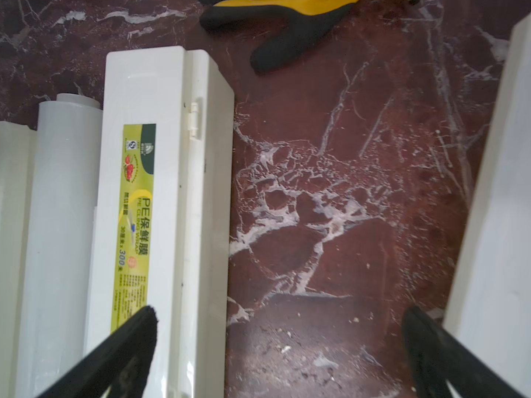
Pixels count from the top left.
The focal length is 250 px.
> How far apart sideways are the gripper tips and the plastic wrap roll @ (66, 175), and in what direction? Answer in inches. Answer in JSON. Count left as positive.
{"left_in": 9}
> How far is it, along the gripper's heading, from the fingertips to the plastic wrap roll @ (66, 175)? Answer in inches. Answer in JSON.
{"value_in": 7}
